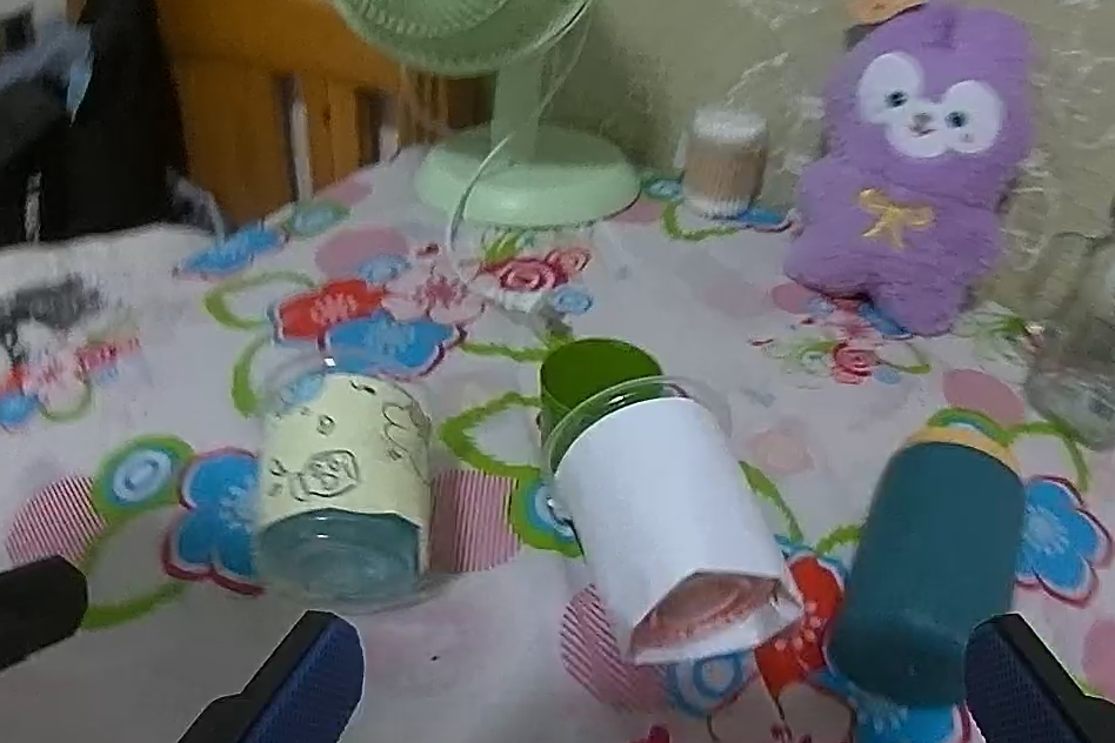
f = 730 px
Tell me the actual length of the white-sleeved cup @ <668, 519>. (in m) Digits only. 0.110
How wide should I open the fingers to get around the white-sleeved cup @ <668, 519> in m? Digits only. 0.061
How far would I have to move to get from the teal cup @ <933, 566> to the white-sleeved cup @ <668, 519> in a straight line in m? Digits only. 0.096
